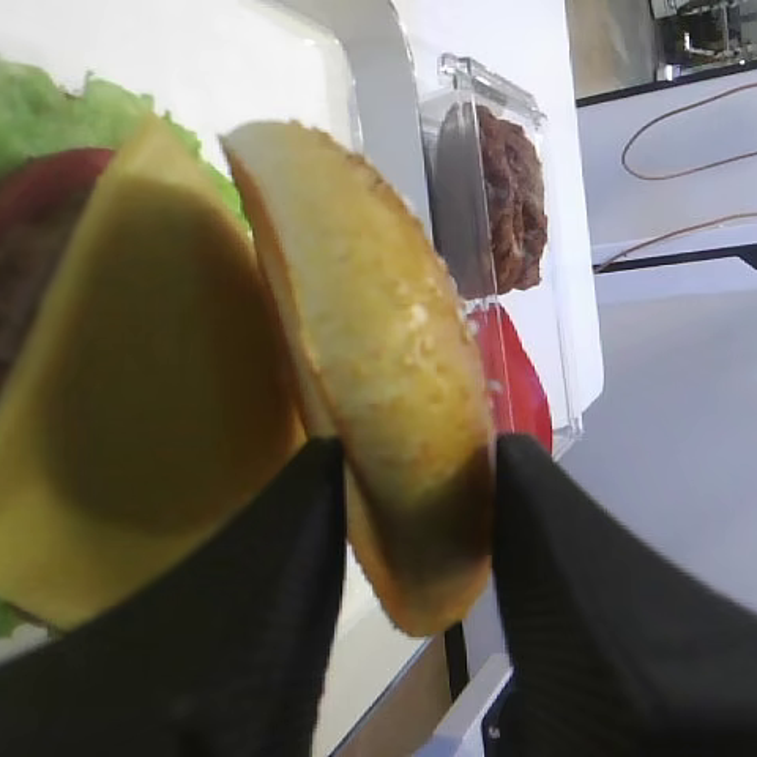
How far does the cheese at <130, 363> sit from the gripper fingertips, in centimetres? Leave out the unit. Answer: 5.7
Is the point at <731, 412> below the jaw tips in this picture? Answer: no
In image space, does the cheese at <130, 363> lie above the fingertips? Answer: yes
